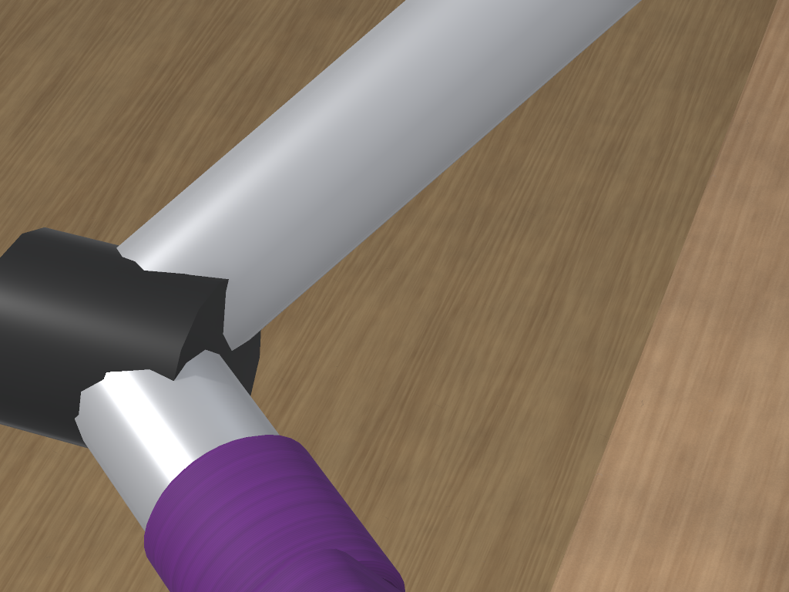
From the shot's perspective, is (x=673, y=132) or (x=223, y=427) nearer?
(x=223, y=427)

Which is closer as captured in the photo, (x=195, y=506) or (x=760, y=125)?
(x=195, y=506)

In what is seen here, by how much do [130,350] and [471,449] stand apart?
1.729 metres

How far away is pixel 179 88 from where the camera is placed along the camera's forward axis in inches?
118.49

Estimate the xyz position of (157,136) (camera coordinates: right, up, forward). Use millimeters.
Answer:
(-267, 179, 2932)

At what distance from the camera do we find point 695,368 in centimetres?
131.3

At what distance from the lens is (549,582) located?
7.709 feet

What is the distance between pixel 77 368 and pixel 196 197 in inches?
2.58

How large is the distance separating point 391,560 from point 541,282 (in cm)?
43.9

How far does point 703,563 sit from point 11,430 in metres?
1.433

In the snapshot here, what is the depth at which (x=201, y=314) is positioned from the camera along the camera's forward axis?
0.781 meters

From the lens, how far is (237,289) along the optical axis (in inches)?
31.34

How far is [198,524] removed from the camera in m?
0.739

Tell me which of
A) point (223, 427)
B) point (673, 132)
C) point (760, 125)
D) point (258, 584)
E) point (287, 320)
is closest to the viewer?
point (258, 584)

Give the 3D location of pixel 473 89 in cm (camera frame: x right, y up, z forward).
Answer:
(2.4, 6.4, 80.5)

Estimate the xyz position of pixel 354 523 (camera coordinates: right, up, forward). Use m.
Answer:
(-0.011, -0.065, 0.744)

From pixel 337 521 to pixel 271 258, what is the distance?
0.098 m

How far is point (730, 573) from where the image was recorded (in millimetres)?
1196

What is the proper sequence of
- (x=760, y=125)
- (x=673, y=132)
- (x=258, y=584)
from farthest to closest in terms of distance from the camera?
(x=673, y=132), (x=760, y=125), (x=258, y=584)

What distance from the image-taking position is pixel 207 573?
2.404 ft

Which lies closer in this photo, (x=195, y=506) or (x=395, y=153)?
(x=195, y=506)

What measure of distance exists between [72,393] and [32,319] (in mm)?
26

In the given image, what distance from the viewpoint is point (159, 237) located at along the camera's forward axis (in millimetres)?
800
